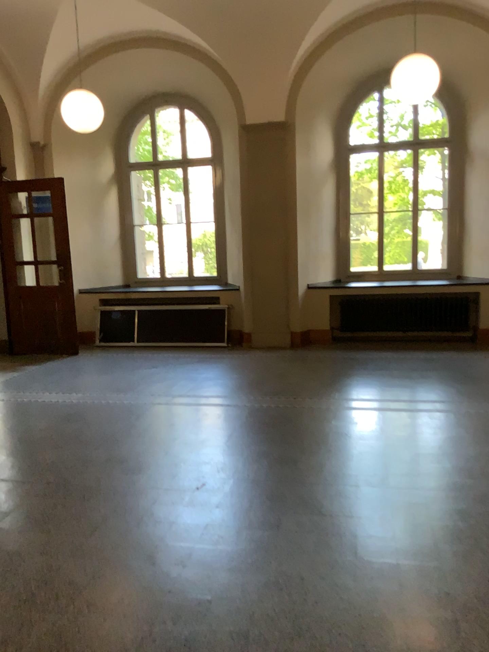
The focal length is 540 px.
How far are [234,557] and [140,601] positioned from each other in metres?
0.50

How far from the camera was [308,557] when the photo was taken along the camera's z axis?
2.60m

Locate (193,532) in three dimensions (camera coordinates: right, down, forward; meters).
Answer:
(-0.27, 1.14, 2.88)

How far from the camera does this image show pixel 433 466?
3623 mm

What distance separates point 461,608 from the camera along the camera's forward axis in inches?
87.0

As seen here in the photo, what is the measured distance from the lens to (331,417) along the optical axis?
15.4 feet

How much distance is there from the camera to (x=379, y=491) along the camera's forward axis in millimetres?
3275

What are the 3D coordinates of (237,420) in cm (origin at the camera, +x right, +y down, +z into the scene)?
(-6, 89, 473)

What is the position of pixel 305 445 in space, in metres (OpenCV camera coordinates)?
(0.47, 0.96, 4.07)

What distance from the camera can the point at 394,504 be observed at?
10.2 feet

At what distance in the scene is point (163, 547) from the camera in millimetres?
2746

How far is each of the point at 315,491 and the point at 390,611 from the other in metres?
1.12

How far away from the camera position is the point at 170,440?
4285 mm

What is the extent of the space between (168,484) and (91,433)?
128 cm

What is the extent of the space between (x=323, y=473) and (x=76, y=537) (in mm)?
1578

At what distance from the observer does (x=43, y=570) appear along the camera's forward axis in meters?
2.58
